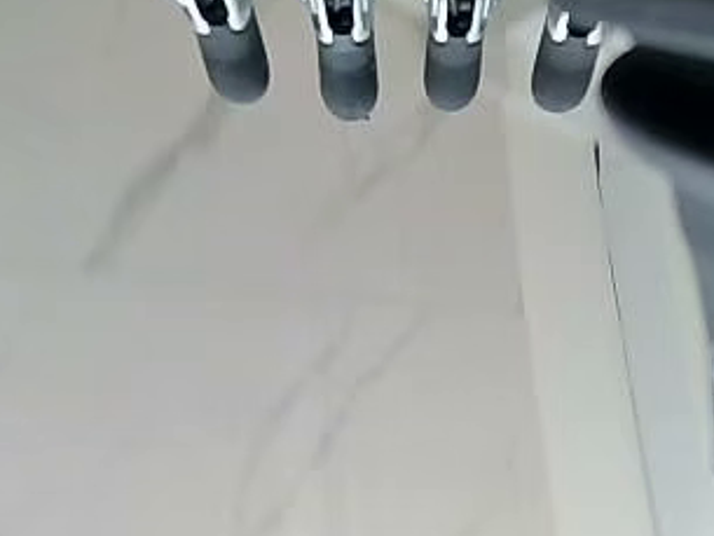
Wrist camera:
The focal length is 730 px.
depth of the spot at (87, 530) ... 26.3 inches.
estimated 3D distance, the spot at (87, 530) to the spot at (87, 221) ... 10.7 inches.
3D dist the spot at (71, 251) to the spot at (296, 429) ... 11.5 inches.
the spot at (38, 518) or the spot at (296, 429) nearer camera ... The spot at (38, 518).
